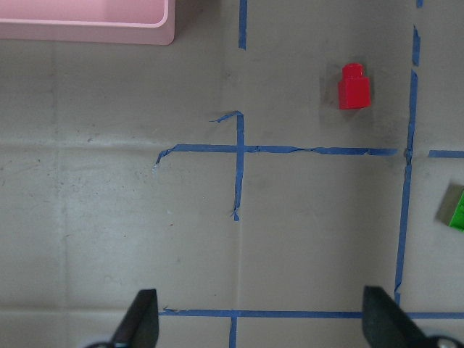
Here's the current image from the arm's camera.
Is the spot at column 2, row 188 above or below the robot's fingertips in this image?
above
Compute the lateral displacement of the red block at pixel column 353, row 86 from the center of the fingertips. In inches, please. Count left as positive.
-5.6
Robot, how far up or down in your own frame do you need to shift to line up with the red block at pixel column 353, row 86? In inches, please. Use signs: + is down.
-5.5
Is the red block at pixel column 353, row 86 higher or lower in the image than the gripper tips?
higher
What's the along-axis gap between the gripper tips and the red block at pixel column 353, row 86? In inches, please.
11.5
